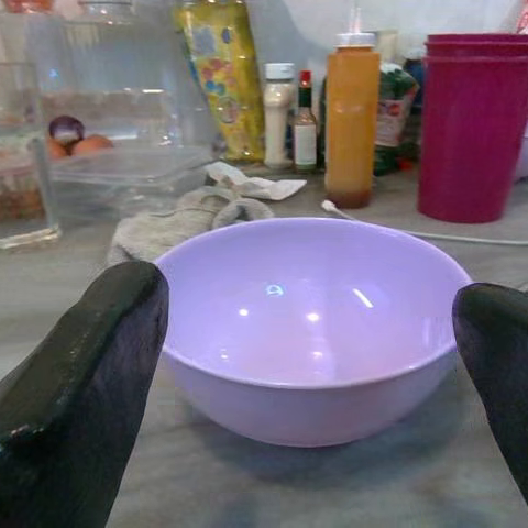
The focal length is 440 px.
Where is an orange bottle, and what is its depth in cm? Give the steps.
Location: (354, 63)
Opposite edges: (327, 107), (377, 108)
Size in pixels = √((377 - 327)² + (108 - 107)²) = 50 px
Actual size ≈ 4.9 cm
Distance from the camera = focal length · actual size / size in pixels = 440 · 4.9 / 50 = 43.1 cm
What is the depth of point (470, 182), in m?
0.413
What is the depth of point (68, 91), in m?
0.566
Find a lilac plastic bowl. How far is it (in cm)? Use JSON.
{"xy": [310, 336], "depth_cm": 25.0}
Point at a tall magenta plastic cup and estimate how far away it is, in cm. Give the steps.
Location: (480, 98)
Opposite edges: (422, 135), (522, 139)
Size in pixels = √((522 - 422)² + (139 - 135)²) = 100 px
Actual size ≈ 8.9 cm
Distance from the camera = focal length · actual size / size in pixels = 440 · 8.9 / 100 = 39.2 cm
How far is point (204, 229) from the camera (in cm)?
37.8
